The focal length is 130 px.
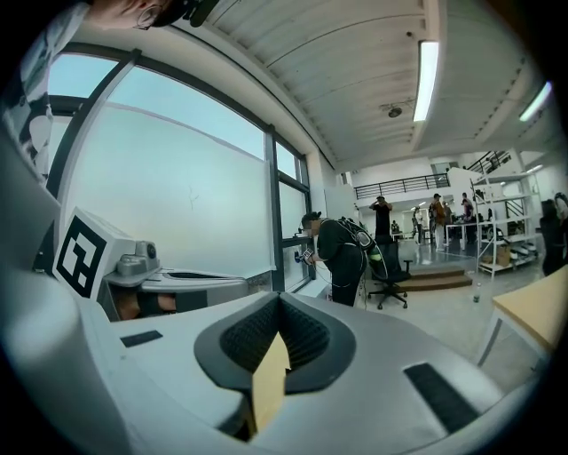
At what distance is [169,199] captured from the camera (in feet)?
2.296

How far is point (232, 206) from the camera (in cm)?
109.5

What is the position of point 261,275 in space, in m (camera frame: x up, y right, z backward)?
(-0.494, -0.193, -1.325)

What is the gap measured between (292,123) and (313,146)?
653 millimetres

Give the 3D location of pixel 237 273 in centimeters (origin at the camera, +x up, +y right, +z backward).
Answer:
(-38.6, -36.2, -107.7)

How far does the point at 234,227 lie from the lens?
1104 mm

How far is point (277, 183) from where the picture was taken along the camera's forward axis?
1.494m

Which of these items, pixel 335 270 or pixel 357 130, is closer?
pixel 335 270

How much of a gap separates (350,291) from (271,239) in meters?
0.960

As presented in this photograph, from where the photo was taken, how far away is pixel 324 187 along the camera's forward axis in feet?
6.885

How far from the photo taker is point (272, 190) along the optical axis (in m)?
1.468

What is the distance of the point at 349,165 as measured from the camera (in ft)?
9.389

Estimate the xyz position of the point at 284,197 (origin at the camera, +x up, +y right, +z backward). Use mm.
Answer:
(383, 53, -1691)

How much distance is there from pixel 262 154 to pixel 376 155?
2645 mm

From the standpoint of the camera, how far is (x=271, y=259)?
55.80 inches

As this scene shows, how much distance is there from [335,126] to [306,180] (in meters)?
1.068

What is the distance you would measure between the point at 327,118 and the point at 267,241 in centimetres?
205.5

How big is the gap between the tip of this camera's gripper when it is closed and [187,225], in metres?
0.916

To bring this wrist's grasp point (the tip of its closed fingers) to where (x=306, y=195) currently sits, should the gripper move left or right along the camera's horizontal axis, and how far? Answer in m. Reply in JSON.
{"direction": "right", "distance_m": 0.443}

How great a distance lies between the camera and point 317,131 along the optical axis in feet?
6.378

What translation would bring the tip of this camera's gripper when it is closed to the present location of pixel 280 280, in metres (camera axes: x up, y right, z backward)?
(-0.510, 0.005, -1.273)

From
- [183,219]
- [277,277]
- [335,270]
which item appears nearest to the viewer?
[183,219]

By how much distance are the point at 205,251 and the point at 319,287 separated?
4.950ft

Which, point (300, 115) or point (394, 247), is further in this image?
point (394, 247)

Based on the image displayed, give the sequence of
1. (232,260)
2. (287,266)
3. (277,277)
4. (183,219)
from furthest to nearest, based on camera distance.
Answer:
(287,266) → (277,277) → (232,260) → (183,219)

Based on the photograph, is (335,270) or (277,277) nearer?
(335,270)

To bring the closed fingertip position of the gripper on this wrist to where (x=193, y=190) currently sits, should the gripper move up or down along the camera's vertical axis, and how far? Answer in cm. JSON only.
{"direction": "up", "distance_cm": 31.4}
